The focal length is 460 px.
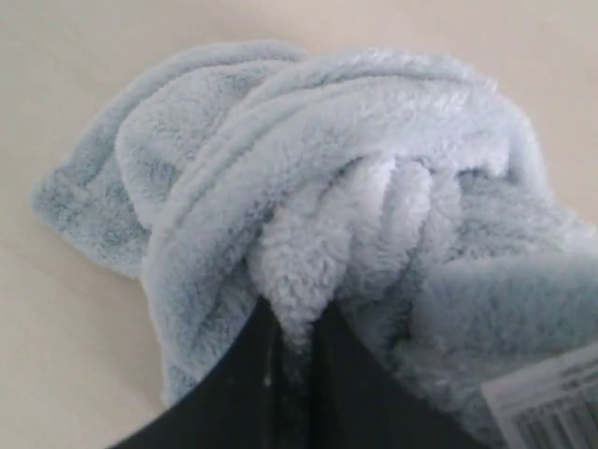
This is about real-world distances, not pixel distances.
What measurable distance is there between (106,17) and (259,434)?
8.32 inches

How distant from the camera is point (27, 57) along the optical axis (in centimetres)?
21.0

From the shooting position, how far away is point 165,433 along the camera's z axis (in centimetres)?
6.1

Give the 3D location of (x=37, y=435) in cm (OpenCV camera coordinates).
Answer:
(-9.9, 8.7, 17.7)

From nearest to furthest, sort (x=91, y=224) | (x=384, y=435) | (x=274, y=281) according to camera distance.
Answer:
(x=384, y=435) → (x=274, y=281) → (x=91, y=224)

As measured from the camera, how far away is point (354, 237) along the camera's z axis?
0.11 meters

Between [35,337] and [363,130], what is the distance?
157 mm

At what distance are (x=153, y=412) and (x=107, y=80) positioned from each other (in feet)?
0.47

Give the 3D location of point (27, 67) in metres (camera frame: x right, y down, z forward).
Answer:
(-0.122, -0.063, 0.209)

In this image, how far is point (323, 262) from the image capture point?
0.344ft

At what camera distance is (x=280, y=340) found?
96 mm

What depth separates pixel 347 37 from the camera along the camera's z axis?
215mm

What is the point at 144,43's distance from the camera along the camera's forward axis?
213mm

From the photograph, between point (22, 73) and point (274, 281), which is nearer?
point (274, 281)

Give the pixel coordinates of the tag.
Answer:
(551, 403)

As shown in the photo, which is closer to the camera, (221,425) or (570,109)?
(221,425)

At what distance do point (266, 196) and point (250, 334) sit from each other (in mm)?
33

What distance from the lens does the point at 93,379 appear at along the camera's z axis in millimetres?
181
